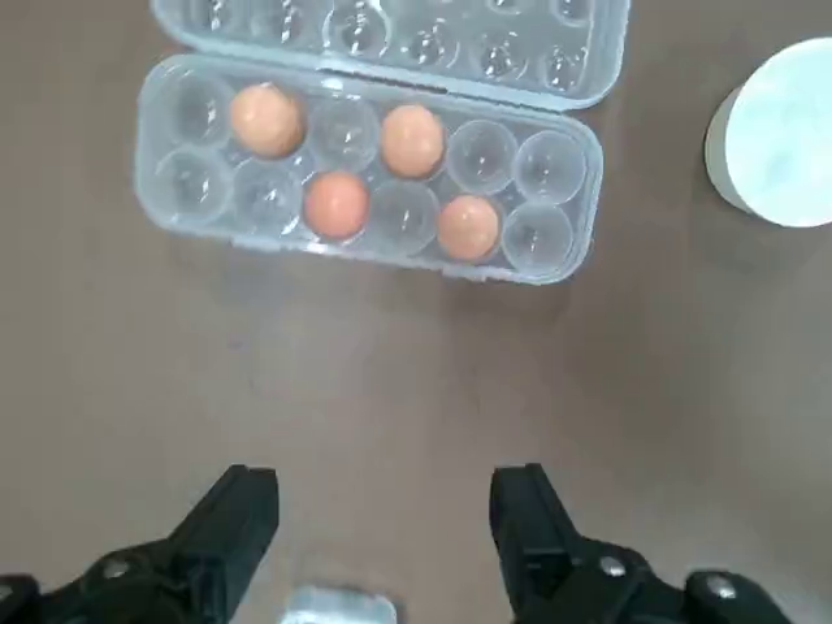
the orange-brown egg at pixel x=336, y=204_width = 41 millimeters
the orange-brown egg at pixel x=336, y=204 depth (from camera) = 319 millimeters
